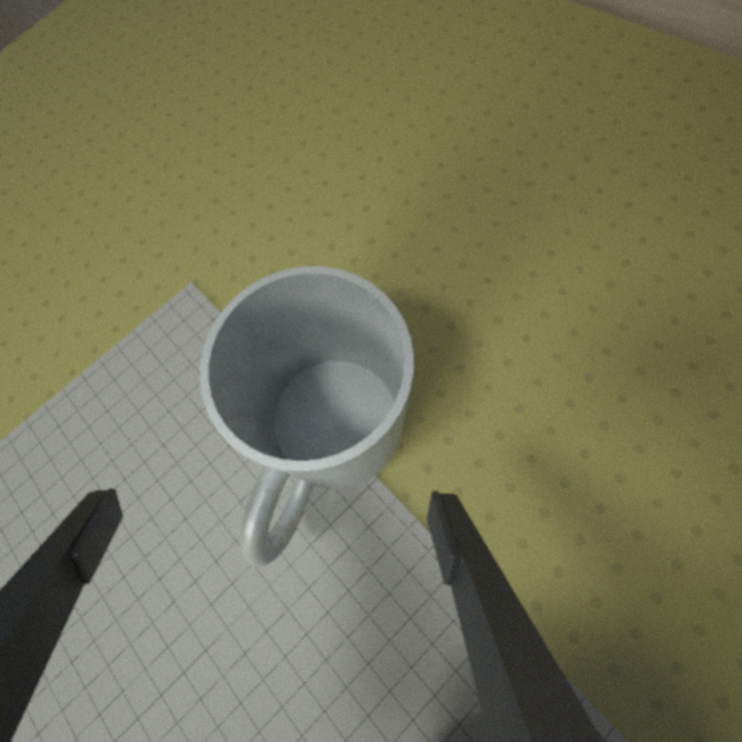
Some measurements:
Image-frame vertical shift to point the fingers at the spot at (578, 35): Up.
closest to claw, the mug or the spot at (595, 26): The mug.
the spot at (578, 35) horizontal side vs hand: Right.
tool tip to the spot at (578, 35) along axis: 32.1 centimeters.
